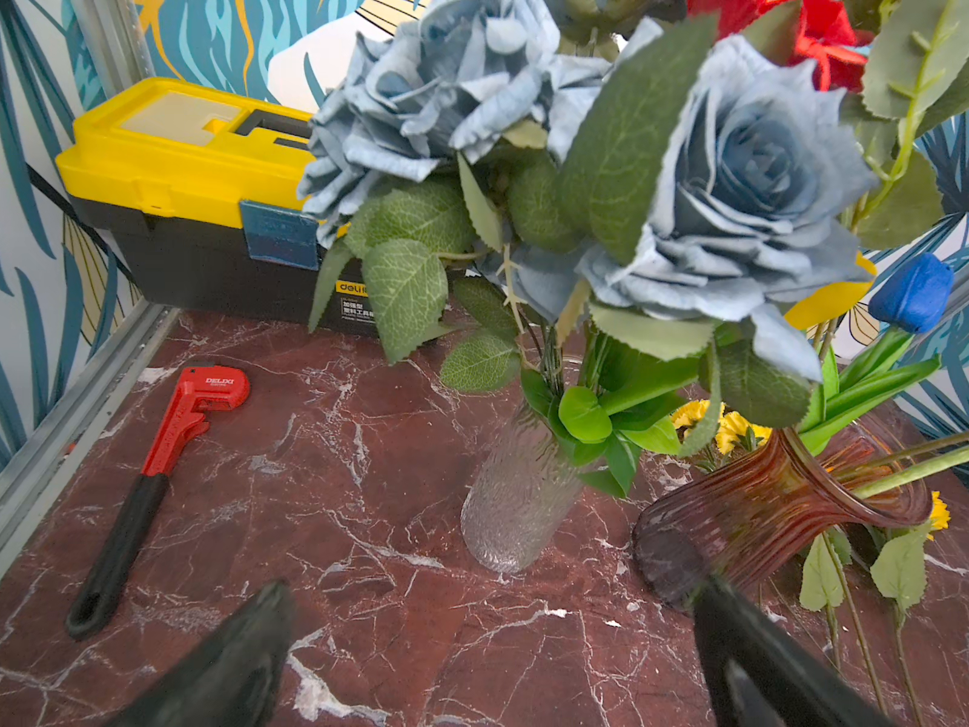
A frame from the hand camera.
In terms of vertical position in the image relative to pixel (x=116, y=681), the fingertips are further up.
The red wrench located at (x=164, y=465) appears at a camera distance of 34.5 centimeters.
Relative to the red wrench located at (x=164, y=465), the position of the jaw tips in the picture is lower.
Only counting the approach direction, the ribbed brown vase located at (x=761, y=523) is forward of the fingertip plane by 15.8 centimeters.
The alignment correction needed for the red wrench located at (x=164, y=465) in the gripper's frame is 27.9 centimeters left and 14.1 centimeters down.
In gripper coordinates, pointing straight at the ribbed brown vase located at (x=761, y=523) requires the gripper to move down.
